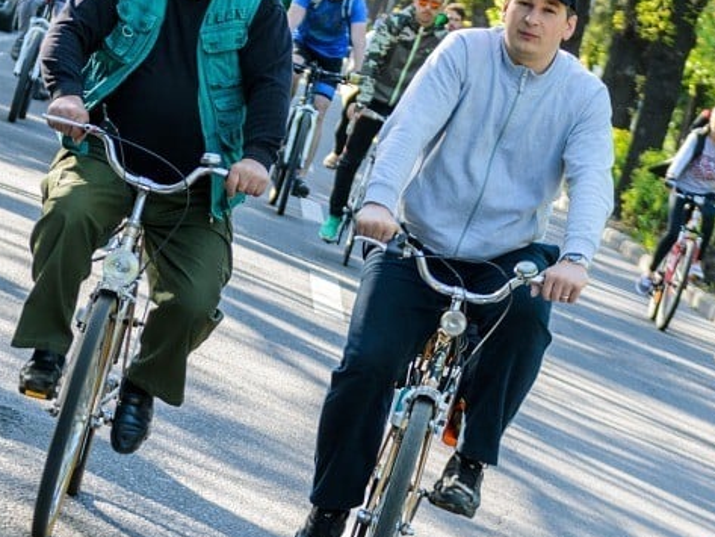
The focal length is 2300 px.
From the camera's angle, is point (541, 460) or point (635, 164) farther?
point (635, 164)

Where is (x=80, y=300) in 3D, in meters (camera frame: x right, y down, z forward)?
(-1.25, 0.15, 10.38)

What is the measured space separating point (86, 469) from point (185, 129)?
138 centimetres

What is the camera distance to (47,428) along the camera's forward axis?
7.87 meters

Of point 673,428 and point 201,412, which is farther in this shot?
point 673,428

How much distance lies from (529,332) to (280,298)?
6652mm

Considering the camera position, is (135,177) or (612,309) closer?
(135,177)

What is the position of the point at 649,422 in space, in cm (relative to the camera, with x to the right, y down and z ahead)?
(160, 84, 1277)

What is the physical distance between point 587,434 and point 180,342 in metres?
5.26

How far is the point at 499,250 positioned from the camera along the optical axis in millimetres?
6444

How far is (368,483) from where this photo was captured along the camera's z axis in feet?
21.0

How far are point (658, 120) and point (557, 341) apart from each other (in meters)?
20.5

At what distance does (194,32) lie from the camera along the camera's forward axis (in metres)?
6.52

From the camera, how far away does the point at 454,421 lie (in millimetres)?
6633

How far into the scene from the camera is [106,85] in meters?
6.55

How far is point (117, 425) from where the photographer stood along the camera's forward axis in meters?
6.63

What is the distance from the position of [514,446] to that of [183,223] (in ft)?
13.7

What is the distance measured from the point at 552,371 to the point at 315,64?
4.35m

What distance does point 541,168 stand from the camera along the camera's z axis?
6452 mm

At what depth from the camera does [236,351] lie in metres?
10.8

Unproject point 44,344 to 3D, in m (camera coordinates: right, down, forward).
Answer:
(-0.87, 0.21, 6.40)

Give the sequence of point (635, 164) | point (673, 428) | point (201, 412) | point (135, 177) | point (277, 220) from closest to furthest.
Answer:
1. point (135, 177)
2. point (201, 412)
3. point (673, 428)
4. point (277, 220)
5. point (635, 164)

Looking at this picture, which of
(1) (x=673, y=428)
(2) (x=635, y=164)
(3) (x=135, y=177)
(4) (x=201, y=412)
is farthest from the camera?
(2) (x=635, y=164)
